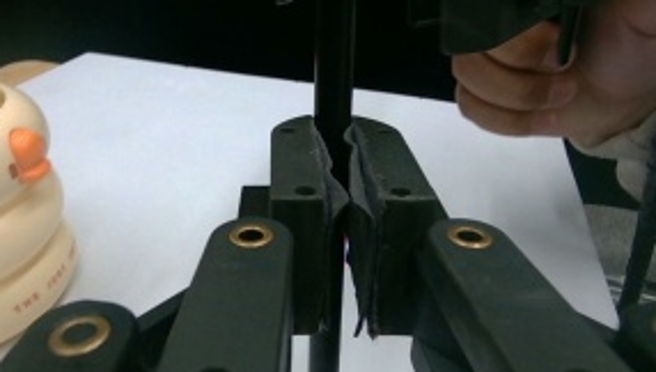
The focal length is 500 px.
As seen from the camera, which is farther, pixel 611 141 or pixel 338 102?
pixel 611 141

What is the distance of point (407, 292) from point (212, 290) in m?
0.034

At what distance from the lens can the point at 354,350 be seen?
233 millimetres

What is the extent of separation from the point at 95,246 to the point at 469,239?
9.98 inches

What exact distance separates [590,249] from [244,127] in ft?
0.891

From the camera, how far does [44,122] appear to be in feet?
0.691

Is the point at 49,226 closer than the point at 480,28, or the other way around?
the point at 480,28

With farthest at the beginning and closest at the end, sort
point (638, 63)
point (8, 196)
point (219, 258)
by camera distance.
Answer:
point (638, 63) → point (8, 196) → point (219, 258)

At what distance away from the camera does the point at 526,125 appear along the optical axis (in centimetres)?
22.8

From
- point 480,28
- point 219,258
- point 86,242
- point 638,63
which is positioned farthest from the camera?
point 86,242

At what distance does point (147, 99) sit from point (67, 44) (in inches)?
32.61

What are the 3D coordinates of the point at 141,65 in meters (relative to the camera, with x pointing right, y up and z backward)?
(-0.204, 0.131, -0.530)

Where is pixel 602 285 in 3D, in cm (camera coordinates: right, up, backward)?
(15.3, -5.6, -28.7)

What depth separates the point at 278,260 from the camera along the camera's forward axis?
0.070 m

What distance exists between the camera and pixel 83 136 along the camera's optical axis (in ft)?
1.269

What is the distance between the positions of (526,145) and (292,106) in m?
0.208

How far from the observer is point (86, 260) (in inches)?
10.53

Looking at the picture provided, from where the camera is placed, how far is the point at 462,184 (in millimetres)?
371

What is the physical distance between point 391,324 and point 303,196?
2.6 centimetres

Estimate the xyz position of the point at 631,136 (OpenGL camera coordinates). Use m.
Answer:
(0.149, 0.024, -0.253)

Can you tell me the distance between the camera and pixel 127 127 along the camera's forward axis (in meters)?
0.408

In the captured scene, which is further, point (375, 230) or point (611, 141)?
point (611, 141)

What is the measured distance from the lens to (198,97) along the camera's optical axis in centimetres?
46.9
